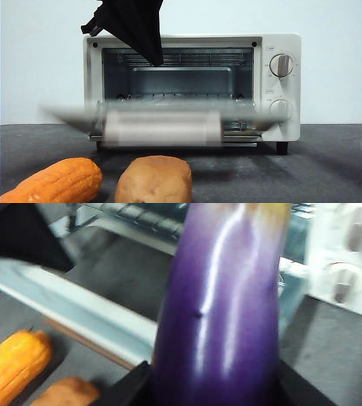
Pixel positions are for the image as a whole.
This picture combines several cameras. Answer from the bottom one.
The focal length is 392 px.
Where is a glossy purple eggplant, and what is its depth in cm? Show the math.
Pixel: (219, 306)
Endpoints: (166, 293), (276, 298)
Span in the image = √((276 - 166)² + (298 - 293)²) = 110 px
Physical span ≈ 2.8 cm
Depth = focal length × physical span / span in the image = 392 × 2.8 / 110 = 10.0 cm
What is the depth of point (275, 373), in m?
0.10
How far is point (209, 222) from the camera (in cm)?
9.7
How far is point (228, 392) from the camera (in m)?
0.09
